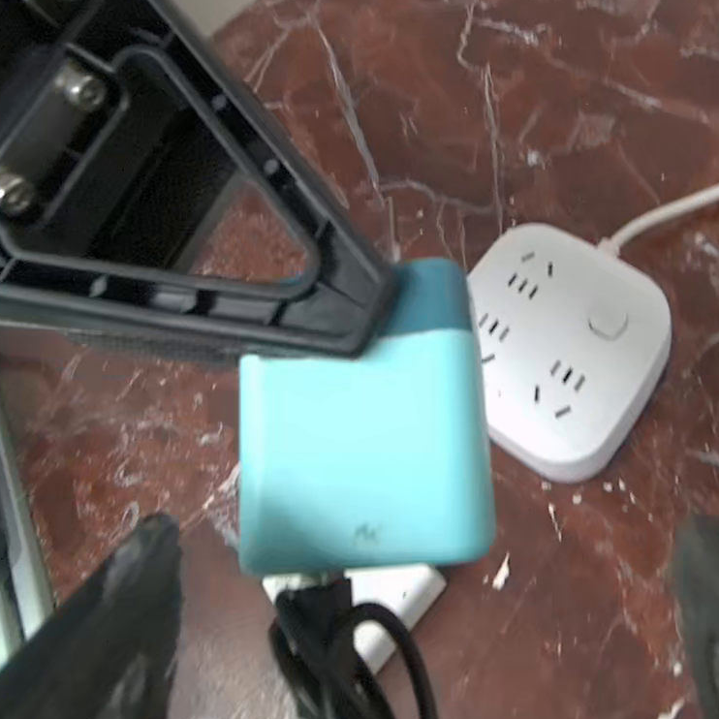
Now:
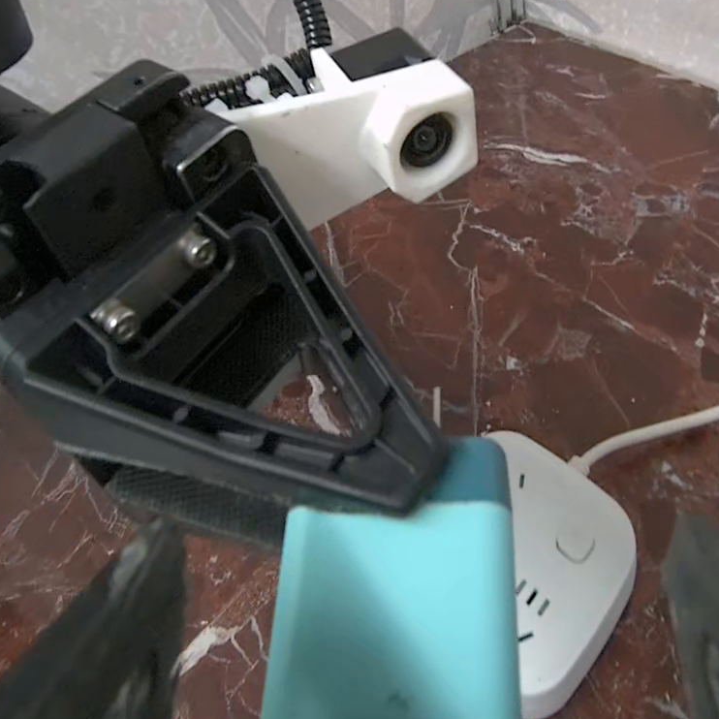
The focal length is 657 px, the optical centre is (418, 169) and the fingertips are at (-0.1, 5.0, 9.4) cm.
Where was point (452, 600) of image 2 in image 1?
[414, 431]
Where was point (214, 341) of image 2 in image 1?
[129, 191]
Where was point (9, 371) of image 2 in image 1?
out of view
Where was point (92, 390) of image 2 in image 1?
out of view
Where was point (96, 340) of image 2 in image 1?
out of view
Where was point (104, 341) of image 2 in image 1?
out of view
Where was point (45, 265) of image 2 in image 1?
out of view
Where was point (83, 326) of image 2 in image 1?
out of view
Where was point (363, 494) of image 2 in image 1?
[309, 342]
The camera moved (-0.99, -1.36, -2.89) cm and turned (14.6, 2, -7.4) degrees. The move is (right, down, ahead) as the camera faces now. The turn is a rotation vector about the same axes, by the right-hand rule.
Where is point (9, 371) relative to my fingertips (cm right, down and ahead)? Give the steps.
In image 1: out of view, so can't triangulate
Depth by eye ≈ 12.5 cm
Right of the camera ≈ -7.8 cm
Down from the camera ≈ 3.6 cm
Offset = (right, down, depth) - fingertips = (-7.8, 3.6, 12.5) - (-0.1, 5.0, 9.4) = (-7.7, -1.4, 3.1) cm
If I closed now, would that point be between the fingertips? no
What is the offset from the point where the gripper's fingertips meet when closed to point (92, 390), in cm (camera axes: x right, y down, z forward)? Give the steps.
In image 1: out of view, so can't triangulate
Depth by eye ≈ 12.9 cm
Right of the camera ≈ -6.4 cm
Down from the camera ≈ 4.0 cm
Offset = (right, down, depth) - fingertips = (-6.4, 4.0, 12.9) - (-0.1, 5.0, 9.4) = (-6.3, -1.0, 3.5) cm
If I closed now, would that point be between the fingertips? no
